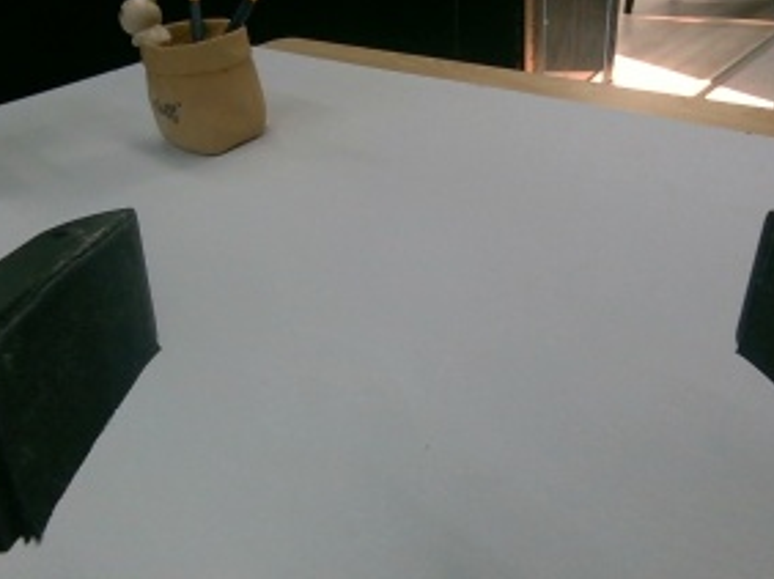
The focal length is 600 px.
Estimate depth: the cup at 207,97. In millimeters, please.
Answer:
394 millimetres.
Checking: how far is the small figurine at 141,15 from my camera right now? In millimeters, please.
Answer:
391 millimetres.
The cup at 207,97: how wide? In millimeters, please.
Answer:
75 millimetres.
